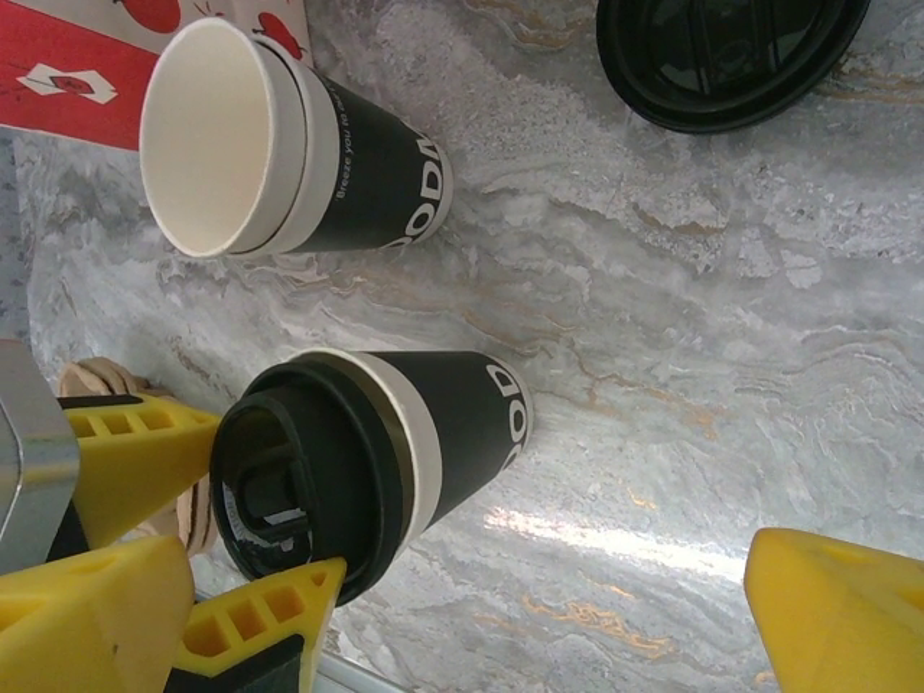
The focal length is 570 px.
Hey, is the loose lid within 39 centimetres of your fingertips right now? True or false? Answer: true
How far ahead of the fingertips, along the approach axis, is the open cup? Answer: ~13.4 centimetres
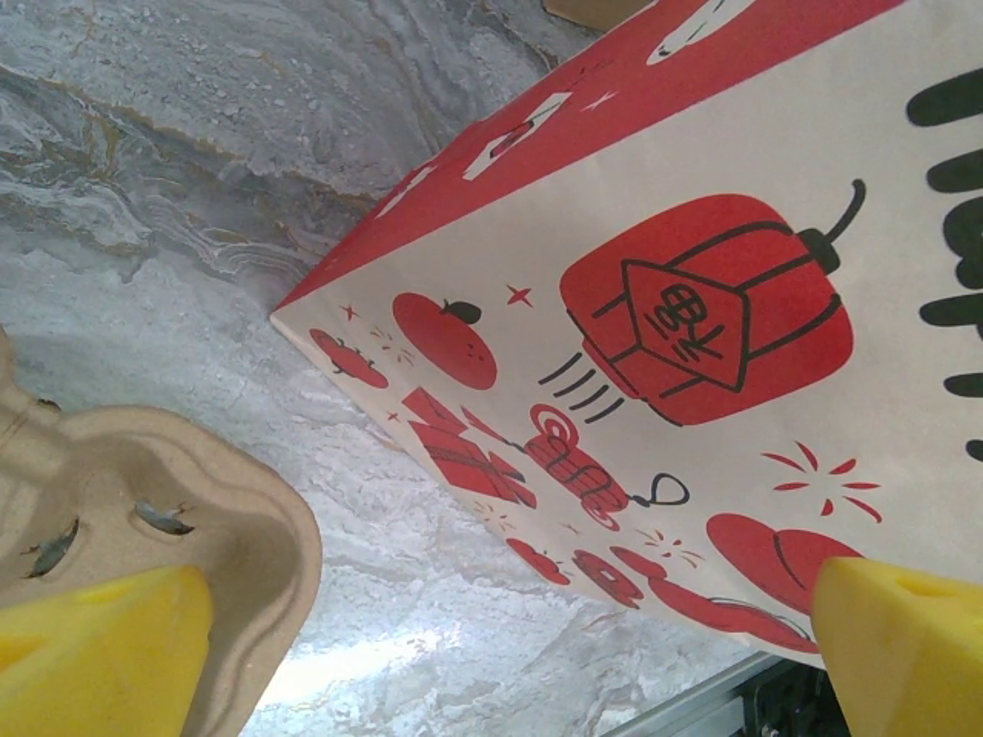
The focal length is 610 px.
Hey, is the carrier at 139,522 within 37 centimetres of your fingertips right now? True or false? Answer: true
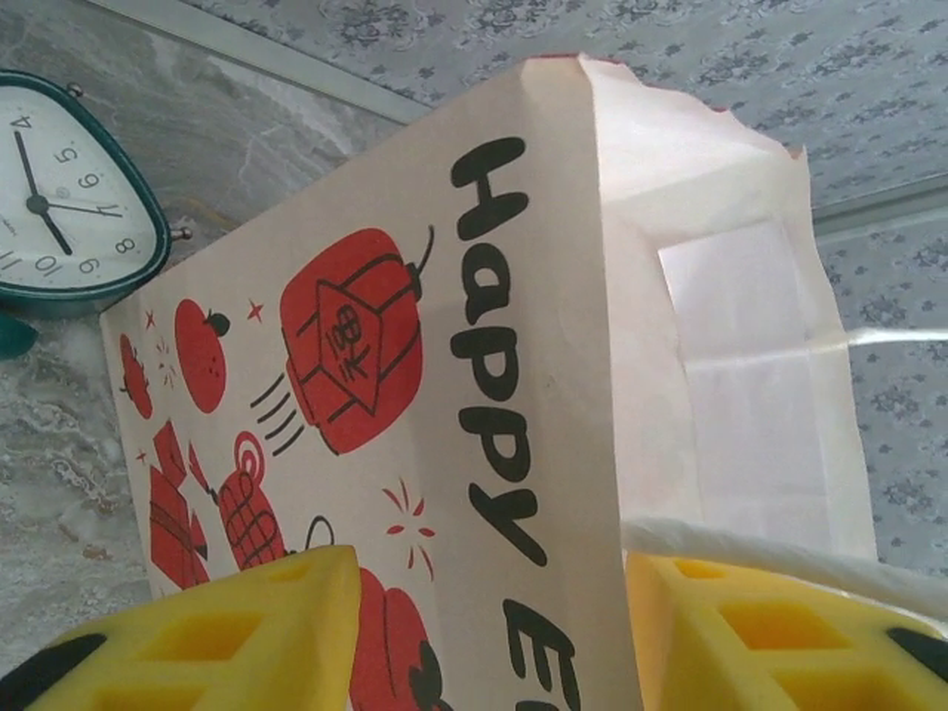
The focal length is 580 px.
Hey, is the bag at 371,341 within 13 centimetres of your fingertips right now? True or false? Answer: true
